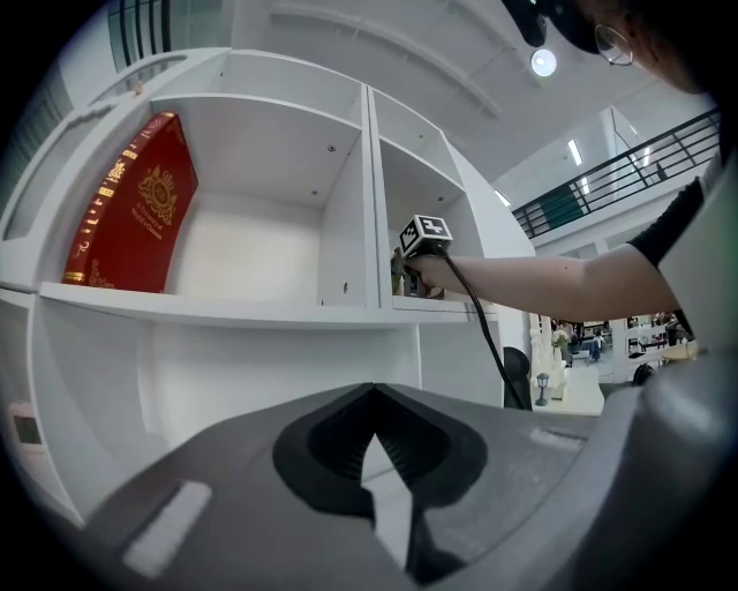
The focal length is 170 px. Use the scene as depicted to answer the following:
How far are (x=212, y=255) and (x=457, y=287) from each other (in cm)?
48.4

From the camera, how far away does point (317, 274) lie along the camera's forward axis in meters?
0.389

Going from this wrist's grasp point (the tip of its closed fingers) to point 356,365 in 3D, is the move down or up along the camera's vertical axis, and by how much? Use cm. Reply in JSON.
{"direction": "down", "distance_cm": 11.7}

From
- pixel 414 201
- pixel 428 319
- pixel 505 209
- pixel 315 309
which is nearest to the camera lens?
pixel 315 309

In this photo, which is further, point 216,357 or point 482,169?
point 482,169

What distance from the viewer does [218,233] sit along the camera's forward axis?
296 mm

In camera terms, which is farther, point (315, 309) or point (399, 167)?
point (399, 167)

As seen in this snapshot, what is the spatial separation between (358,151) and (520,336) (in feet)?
4.088

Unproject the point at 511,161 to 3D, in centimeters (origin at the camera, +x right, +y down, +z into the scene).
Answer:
(313.2, -302.6, 263.6)

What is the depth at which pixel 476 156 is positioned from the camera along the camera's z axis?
9.013ft

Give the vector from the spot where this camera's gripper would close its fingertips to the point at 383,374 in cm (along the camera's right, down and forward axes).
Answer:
(2.6, 15.6, 33.2)

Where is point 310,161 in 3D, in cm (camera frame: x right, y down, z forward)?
(-11.8, -26.7, 28.1)

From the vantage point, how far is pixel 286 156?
26.1cm

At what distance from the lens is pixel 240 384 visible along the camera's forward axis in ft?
0.926

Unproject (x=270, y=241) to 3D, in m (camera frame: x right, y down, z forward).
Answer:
(-0.227, -0.124, 0.353)

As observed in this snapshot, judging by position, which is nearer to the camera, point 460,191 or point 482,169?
point 460,191

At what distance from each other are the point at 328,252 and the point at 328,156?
0.624 feet

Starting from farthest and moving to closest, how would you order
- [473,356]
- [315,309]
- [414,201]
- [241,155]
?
[414,201] > [473,356] > [241,155] > [315,309]

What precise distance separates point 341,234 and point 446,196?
12.38 inches

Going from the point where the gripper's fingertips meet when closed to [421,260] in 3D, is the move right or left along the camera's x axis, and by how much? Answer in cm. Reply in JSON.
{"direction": "right", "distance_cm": 9.1}

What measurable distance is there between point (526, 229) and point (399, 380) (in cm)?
452.5

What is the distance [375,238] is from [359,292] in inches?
2.62

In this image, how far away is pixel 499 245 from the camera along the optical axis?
956 millimetres

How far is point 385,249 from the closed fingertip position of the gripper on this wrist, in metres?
0.137

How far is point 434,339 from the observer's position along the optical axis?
0.457 meters

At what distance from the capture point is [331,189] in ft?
1.169

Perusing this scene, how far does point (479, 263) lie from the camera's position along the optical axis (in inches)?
9.72
